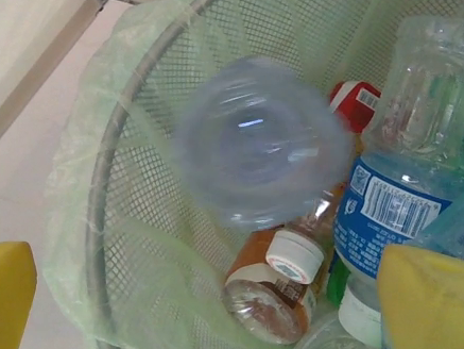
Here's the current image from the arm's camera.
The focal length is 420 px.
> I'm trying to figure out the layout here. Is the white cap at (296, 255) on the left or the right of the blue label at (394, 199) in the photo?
left
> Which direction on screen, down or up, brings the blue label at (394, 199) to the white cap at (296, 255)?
down
